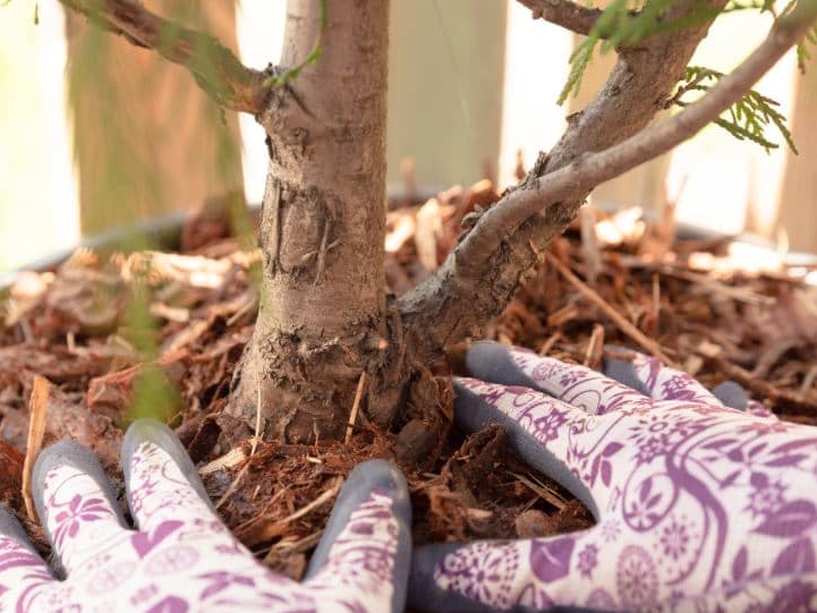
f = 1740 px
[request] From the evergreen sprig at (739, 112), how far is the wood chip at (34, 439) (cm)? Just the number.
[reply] 29.2
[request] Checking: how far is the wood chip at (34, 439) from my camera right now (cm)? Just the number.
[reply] 67.1
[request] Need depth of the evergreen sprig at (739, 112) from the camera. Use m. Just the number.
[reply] 0.637
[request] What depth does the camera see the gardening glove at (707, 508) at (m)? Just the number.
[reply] 0.575
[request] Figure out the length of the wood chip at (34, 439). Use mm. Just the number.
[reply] 56
